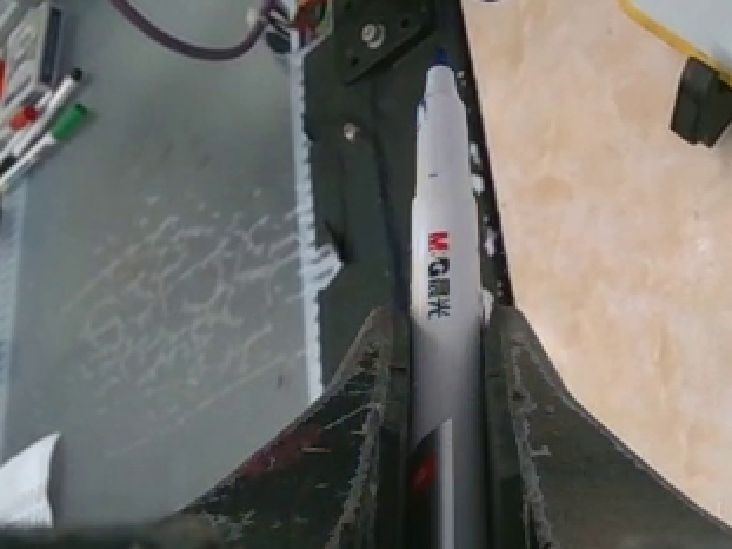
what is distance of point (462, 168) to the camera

about 15.8 cm

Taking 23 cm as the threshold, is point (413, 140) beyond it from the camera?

yes

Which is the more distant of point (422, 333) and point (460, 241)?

point (460, 241)

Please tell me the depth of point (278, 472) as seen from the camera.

about 8.8 cm

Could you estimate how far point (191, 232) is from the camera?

about 65.4 cm

